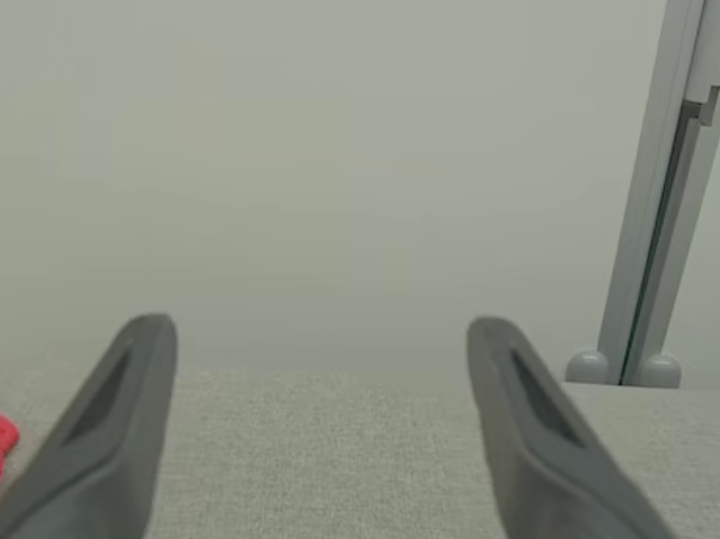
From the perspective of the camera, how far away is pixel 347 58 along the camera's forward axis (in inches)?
25.48

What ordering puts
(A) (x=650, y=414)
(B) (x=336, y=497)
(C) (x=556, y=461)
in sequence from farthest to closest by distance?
(A) (x=650, y=414), (B) (x=336, y=497), (C) (x=556, y=461)

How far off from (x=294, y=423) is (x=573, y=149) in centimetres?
39.9

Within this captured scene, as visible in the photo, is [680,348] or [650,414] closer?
[650,414]

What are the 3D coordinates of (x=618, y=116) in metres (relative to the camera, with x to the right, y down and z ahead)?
(0.220, -0.129, 0.660)

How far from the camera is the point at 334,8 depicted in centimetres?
63.2

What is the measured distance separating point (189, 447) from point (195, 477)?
0.082 feet

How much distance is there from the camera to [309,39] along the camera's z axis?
64.2cm

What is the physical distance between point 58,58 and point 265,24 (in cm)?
18.1

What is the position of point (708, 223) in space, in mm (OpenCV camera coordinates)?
(311, -40, 692)

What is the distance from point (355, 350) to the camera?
74.3cm

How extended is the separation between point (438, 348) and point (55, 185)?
0.387m

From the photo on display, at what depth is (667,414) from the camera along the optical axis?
16.78 inches

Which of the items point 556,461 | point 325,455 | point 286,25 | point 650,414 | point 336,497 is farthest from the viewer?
point 286,25

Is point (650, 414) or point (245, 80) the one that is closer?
point (650, 414)

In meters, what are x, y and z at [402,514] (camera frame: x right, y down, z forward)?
(0.018, 0.106, 0.326)

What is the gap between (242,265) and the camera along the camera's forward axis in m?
0.717

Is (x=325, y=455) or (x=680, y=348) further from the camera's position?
(x=680, y=348)

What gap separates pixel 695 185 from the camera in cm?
68.3

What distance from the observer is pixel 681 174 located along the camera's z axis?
26.96 inches

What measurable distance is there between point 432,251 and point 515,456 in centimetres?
62.9

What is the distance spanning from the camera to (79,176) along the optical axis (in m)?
0.690
